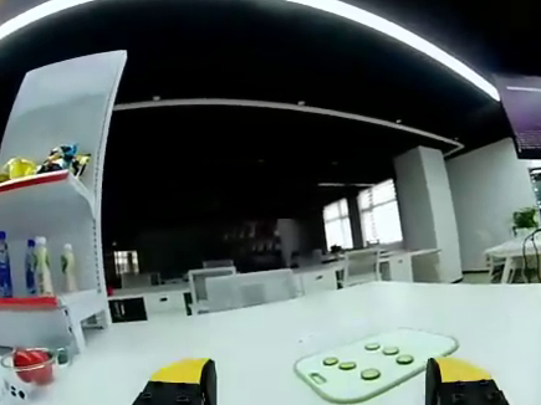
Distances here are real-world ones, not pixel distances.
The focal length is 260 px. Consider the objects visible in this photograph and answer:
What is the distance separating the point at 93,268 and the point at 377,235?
17.174 ft

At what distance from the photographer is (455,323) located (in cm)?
44.1

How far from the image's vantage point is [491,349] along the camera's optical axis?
0.881ft

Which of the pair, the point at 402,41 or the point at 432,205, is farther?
the point at 432,205

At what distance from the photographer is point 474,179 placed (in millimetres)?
3962

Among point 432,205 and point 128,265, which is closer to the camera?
point 128,265

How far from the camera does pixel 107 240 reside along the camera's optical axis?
3393 millimetres

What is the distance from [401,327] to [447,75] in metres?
3.374

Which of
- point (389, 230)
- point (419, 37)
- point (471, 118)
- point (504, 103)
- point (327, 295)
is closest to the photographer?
point (504, 103)

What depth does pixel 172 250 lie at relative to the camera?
3741 mm

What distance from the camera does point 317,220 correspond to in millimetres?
4681

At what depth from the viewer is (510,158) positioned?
10.404 feet

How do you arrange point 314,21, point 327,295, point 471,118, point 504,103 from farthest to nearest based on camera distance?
point 471,118 > point 314,21 > point 327,295 > point 504,103

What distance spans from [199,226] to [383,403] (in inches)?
155.86

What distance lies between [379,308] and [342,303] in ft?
0.658

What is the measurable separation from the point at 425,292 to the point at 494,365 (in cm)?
64.3

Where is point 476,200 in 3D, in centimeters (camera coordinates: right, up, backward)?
(387.2, 15.1, -388.0)

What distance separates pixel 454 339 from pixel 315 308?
596mm

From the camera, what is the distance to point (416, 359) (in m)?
0.330

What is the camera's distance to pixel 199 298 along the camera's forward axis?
216.9 centimetres

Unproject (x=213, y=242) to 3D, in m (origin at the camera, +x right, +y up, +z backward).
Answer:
(-0.897, -0.603, -3.989)

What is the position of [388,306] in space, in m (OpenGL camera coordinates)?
(0.380, -0.338, -0.748)

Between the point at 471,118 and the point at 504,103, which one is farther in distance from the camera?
the point at 471,118
